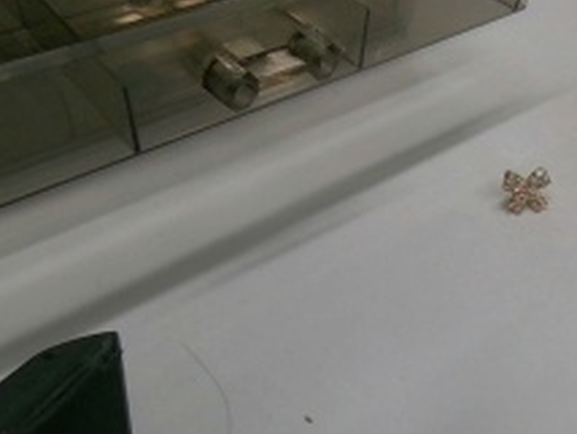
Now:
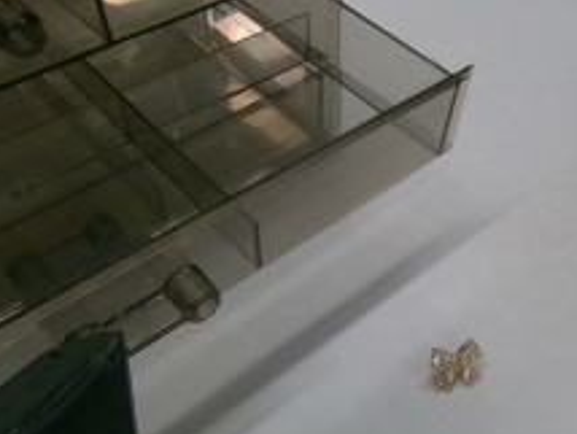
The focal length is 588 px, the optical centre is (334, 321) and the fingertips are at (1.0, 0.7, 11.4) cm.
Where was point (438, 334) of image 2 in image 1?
[510, 166]
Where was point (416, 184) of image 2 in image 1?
[480, 67]
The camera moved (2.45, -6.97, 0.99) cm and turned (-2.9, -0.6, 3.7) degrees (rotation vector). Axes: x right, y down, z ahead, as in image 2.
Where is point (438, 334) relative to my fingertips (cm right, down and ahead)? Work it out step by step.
Match in image 1: (510, 166)
Lens distortion: small
Corrected for the turn = (510, 166) rotated by (2.9, 0.6, -3.7) degrees = (508, 122)
Parallax in y = 122 - 334 = -212 px
Pixels from centre = 122 - 321 = -199 px
Depth = (focal length * move down - pixels from centre * move ahead) / parallax = (588 * (-6.97) - (-199) * 0.99) / (-212) = (-4098.36 - (-197.01)) / (-212) = -3901.35 / (-212) = 18.4 cm
Right of the camera = (x - centre x) * depth / focal length = (438 - 334) * 18.4 / 588 = 3.3 cm
Down from the camera = (y - centre y) * depth / focal length = (334 - 321) * 18.4 / 588 = 0.4 cm
Offset = (right, down, depth) - fingertips = (3.3, 0.4, 18.4) - (1.0, 0.7, 11.4) = (2.3, -0.3, 7.0) cm
Would the fingertips close on that exact spot? no
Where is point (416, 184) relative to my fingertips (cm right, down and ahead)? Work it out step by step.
Match in image 1: (480, 67)
Lens distortion: small
Corrected for the turn = (480, 67) rotated by (2.9, 0.6, -3.7) degrees = (472, 21)
Parallax in y = 21 - 184 = -163 px
Pixels from centre = 21 - 321 = -300 px
Depth = (focal length * move down - pixels from centre * move ahead) / parallax = (588 * (-6.97) - (-300) * 0.99) / (-163) = (-4098.36 - (-297)) / (-163) = -3801.36 / (-163) = 23.3 cm
Right of the camera = (x - centre x) * depth / focal length = (416 - 334) * 23.3 / 588 = 3.2 cm
Down from the camera = (y - centre y) * depth / focal length = (184 - 321) * 23.3 / 588 = -5.4 cm
Offset = (right, down, depth) - fingertips = (3.2, -5.4, 23.3) - (1.0, 0.7, 11.4) = (2.2, -6.1, 11.9) cm
Would the fingertips close on that exact spot? no
